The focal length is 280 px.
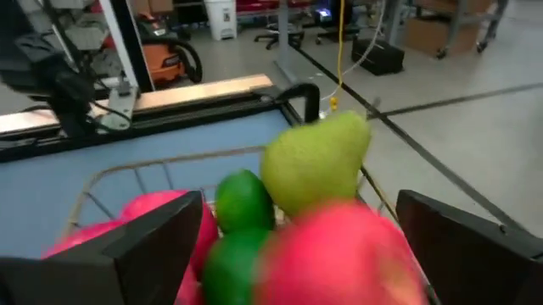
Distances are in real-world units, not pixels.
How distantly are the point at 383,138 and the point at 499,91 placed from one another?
129.9 cm

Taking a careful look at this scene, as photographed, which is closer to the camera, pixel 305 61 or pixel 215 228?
pixel 215 228

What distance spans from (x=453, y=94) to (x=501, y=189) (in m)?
1.09

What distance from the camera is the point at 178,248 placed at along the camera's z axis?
0.09m

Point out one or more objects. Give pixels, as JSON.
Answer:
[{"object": "apple", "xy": [348, 255]}]

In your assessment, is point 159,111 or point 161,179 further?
point 159,111

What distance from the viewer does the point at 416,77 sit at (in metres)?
2.53

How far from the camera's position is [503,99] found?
2.14m

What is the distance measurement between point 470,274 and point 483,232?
0.041 feet

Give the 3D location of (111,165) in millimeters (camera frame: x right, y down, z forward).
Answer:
(-246, 19, 417)

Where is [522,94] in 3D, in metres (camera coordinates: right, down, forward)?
(2.007, -0.472, 2.185)

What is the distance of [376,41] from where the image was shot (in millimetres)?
2719

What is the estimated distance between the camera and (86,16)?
215.2 centimetres

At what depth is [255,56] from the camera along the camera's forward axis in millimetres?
2995

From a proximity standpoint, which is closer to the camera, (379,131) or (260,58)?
(379,131)

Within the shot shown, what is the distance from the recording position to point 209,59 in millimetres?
2962

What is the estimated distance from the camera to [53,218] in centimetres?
34.1

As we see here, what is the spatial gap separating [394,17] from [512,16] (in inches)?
91.47
